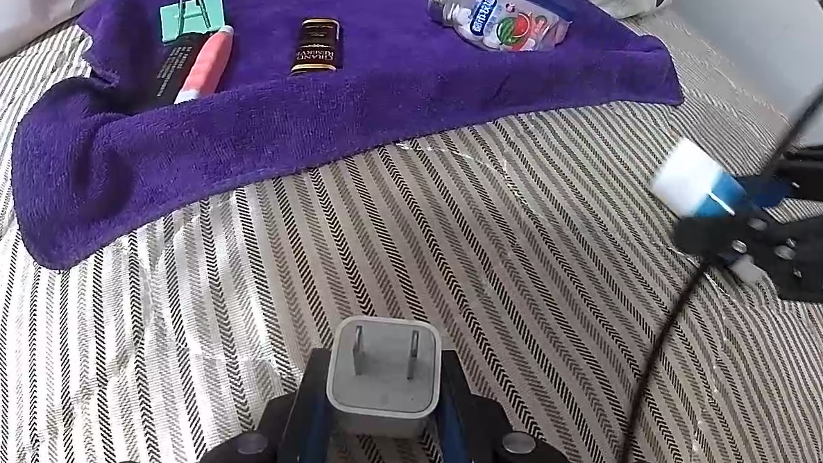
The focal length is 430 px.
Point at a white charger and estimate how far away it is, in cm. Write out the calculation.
Position in the image: (383, 372)
Edge pixels: (328, 371), (439, 382)
Size in the image = √((439 - 328)² + (382 - 371)²) = 112 px
Actual size ≈ 2.7 cm
Distance = focal length · actual size / size in the image = 430 · 2.7 / 112 = 10.4 cm
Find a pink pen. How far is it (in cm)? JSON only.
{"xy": [209, 65], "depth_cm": 18.3}
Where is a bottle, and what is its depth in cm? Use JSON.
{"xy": [491, 18], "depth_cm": 22.0}
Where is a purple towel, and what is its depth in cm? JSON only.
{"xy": [98, 169], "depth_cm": 12.7}
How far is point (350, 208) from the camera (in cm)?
16.4
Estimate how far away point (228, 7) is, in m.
0.249
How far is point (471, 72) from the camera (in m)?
0.172
